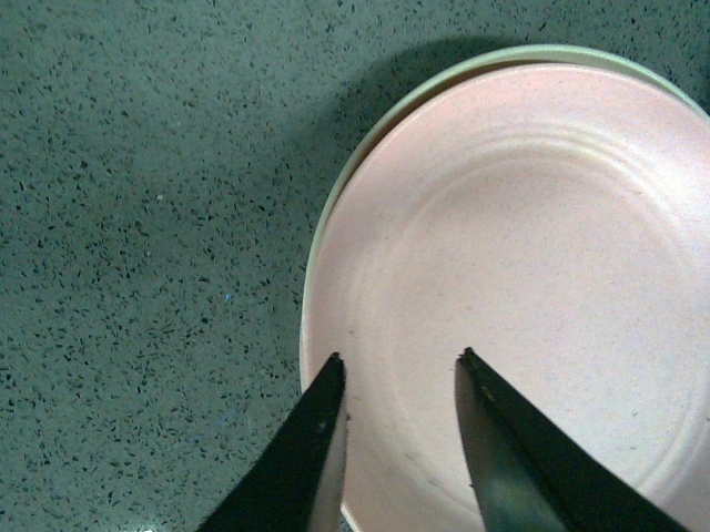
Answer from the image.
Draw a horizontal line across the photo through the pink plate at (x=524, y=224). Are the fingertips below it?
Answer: Yes.
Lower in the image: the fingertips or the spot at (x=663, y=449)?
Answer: The spot at (x=663, y=449) is lower in the image.
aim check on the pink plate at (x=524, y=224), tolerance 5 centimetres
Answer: no
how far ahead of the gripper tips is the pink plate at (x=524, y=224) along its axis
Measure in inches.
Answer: Estimated 4 inches.
